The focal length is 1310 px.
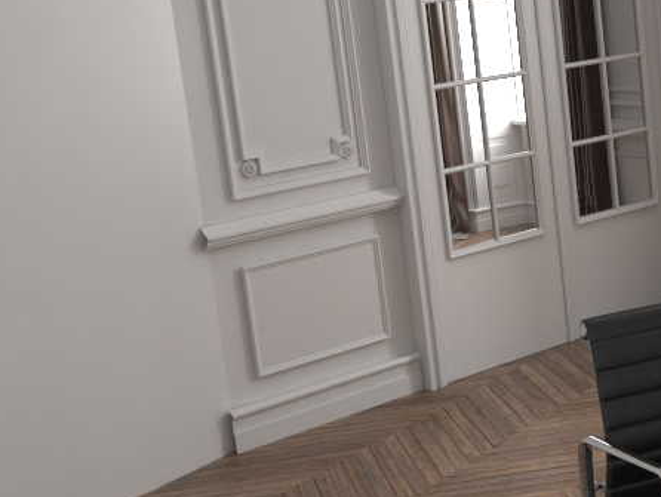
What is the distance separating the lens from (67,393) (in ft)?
13.9

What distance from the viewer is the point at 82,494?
14.1 ft

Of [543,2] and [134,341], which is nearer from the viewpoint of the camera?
[134,341]

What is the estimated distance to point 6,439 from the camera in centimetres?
408

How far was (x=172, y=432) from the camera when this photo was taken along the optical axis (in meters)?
4.56

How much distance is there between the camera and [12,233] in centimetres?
407

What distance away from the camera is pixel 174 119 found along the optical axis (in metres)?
4.53

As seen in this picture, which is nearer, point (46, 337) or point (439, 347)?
point (46, 337)

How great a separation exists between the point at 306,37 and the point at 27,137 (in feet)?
3.82

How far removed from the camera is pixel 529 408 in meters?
4.76

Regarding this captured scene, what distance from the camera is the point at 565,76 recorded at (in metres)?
5.43

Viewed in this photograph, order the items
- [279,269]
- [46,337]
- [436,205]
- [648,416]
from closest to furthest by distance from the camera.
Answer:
[648,416]
[46,337]
[279,269]
[436,205]

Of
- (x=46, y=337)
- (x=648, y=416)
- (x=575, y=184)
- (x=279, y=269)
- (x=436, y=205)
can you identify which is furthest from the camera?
(x=575, y=184)

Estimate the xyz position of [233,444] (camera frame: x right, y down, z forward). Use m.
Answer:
(-0.34, 0.70, 4.77)

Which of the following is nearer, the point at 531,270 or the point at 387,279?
the point at 387,279

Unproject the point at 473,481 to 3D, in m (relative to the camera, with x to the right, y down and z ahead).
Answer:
(0.45, 0.73, 4.13)

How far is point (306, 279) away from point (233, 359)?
1.31 feet

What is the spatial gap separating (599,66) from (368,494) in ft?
7.67

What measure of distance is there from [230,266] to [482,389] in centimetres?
112

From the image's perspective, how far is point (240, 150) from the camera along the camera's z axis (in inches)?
185

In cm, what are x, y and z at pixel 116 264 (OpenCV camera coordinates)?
(-69, 5, 436)

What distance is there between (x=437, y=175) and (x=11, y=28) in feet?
5.82

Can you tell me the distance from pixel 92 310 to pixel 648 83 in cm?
273
